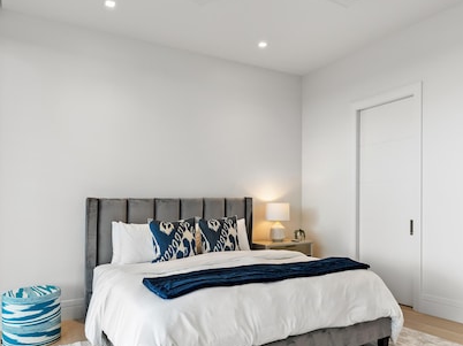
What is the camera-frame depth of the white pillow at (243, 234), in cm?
423.0
